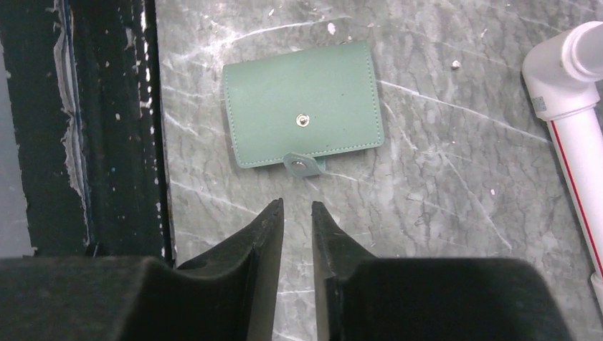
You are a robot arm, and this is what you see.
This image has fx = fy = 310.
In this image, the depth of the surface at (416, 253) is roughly 24.0 centimeters.
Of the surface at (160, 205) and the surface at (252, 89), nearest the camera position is the surface at (252, 89).
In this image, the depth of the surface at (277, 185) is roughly 24.4 centimeters.
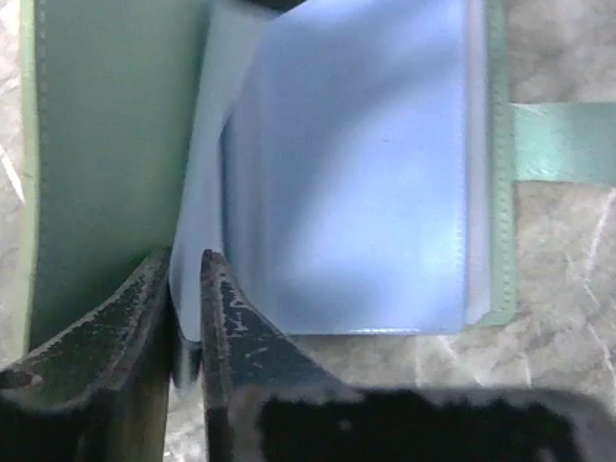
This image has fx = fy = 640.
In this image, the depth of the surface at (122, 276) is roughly 13.2 centimeters.
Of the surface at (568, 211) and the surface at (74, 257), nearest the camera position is the surface at (74, 257).
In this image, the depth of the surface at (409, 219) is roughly 18.5 centimeters.
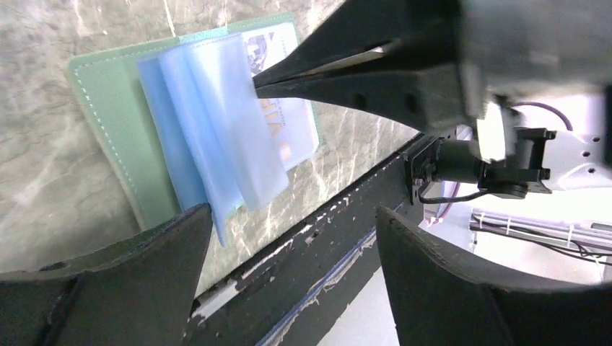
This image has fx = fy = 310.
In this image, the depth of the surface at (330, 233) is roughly 29.5 centimeters.
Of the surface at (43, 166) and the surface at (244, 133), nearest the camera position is the surface at (43, 166).
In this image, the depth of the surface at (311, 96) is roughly 14.8 centimeters.
